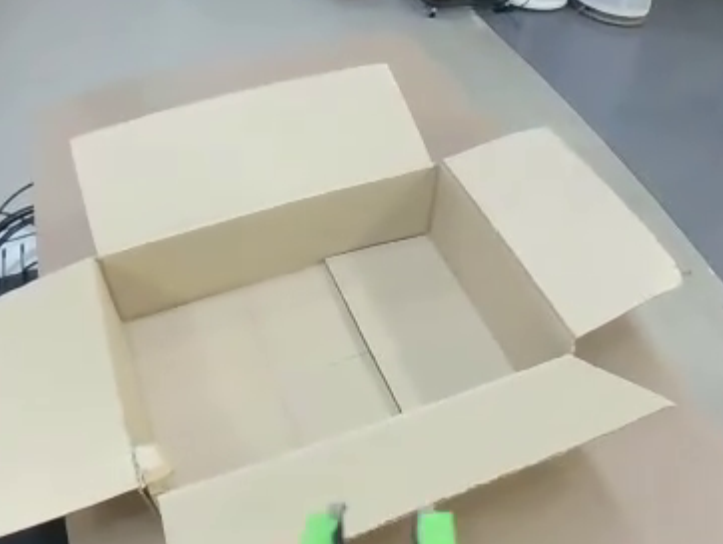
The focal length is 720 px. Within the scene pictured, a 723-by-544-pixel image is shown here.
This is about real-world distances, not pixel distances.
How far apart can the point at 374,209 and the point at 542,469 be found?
0.31 m

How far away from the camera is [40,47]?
2811mm

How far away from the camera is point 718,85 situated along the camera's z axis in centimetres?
282.8

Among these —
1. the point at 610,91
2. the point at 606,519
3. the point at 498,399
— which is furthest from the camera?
the point at 610,91

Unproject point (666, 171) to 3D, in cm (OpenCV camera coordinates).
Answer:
(107.4, -37.6, 235.6)

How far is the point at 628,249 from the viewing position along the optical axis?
60.5cm

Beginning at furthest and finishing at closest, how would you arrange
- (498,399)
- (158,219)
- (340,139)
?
(340,139) → (158,219) → (498,399)

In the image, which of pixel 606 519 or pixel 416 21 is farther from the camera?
pixel 416 21

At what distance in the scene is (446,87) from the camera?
39.45 inches

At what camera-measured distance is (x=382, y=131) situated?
0.71m

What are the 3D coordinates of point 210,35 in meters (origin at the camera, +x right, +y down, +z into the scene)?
(-0.619, -1.003, 2.839)

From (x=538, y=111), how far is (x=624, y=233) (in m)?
2.03

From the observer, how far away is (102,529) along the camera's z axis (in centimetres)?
54.5

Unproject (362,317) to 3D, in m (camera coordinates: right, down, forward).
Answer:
(0.001, 0.044, 0.705)

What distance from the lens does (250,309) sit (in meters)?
0.71

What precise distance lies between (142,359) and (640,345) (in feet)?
1.64

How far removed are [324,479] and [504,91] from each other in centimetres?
236.4

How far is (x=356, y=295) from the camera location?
723 millimetres

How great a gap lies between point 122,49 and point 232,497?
2701 millimetres

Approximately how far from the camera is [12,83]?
2612 mm

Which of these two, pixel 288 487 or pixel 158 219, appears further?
pixel 158 219

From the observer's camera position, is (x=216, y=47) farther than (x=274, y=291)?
Yes

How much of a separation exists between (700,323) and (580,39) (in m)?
1.60
